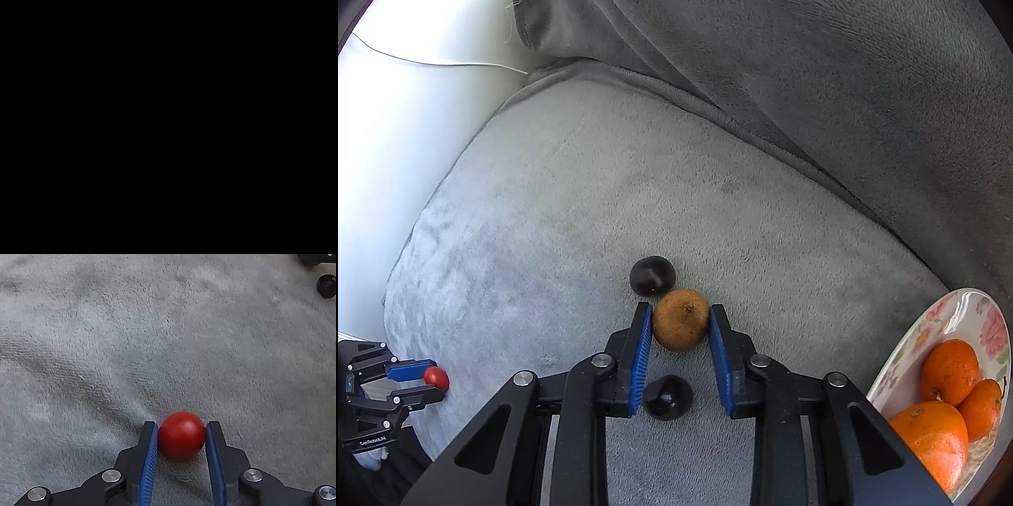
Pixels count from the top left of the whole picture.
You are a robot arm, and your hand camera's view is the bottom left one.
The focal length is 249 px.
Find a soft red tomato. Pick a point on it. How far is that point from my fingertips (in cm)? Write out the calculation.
Where the fingertips would meet: at (181, 428), depth ≈ 13.1 cm
Soft red tomato: at (181, 435), depth ≈ 11.0 cm
Ahead = object depth - fingertip depth = 11.0 - 13.1 = -2.1 cm
Right of the fingertips ≈ 0.0 cm
Down from the fingertips ≈ -0.2 cm
Straight-line distance = √(ahead² + right² + down²) = √((-2.1)² + 0.0² + (-0.2)²) = 2.1 cm
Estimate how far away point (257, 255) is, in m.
0.200
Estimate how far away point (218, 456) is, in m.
0.089
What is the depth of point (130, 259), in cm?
16.0
